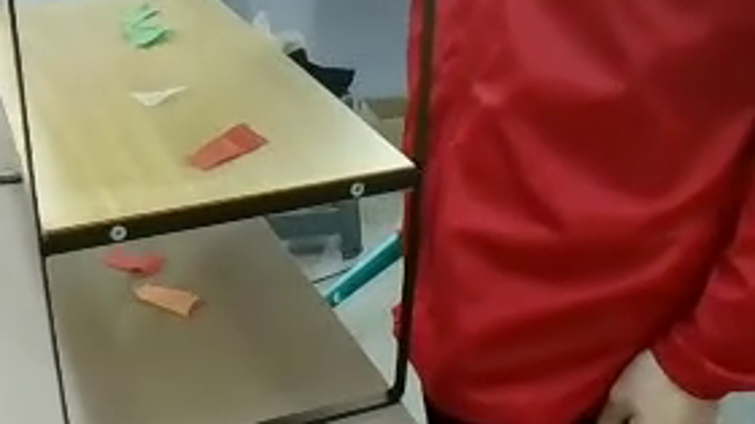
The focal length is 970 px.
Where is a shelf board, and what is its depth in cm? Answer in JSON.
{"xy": [163, 387], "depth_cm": 60.9}
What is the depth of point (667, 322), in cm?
63.1
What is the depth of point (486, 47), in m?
0.64
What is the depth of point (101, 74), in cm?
64.3
